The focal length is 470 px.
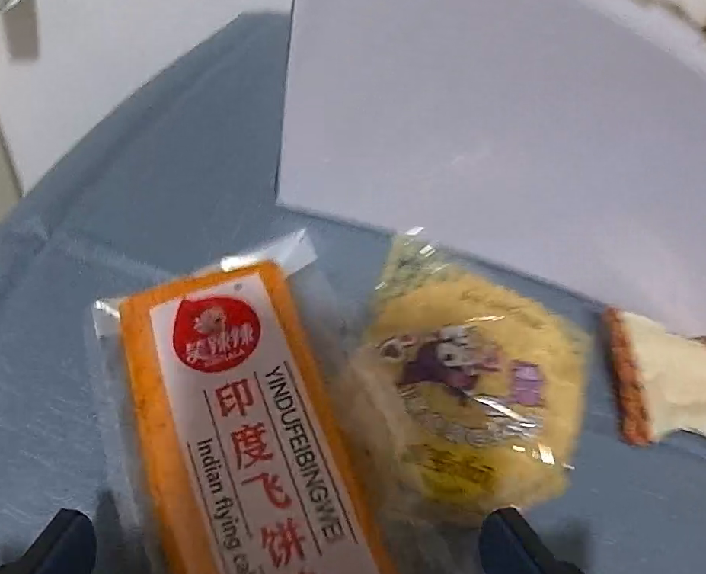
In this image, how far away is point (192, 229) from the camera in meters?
0.172

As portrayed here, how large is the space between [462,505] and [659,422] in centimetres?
9.9

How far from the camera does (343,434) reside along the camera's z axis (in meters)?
0.115

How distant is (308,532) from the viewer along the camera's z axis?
9.5 centimetres

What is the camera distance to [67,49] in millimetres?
407

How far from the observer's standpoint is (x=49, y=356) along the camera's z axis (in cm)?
12.8

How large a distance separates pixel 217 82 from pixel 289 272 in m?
0.160

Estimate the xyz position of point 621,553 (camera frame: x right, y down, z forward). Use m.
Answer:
(0.097, 0.085, 0.123)

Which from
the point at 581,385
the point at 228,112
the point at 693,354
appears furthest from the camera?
the point at 228,112

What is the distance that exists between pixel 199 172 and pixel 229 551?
0.512ft

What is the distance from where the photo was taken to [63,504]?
101 mm

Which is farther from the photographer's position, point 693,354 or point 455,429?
point 693,354

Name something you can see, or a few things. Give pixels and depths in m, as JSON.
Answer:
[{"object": "round yellow snack bag", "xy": [475, 399], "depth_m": 0.127}, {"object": "small cream wrapper", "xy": [669, 379], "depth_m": 0.160}, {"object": "orange flying-cake pack", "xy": [254, 460], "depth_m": 0.105}]

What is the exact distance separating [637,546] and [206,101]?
0.284 meters

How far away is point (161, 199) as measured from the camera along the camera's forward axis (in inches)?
7.10

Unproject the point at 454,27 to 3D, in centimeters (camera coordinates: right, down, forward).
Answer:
(3.2, -7.7, 12.1)

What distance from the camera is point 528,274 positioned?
19.0cm

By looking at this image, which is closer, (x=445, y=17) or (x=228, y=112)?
(x=445, y=17)
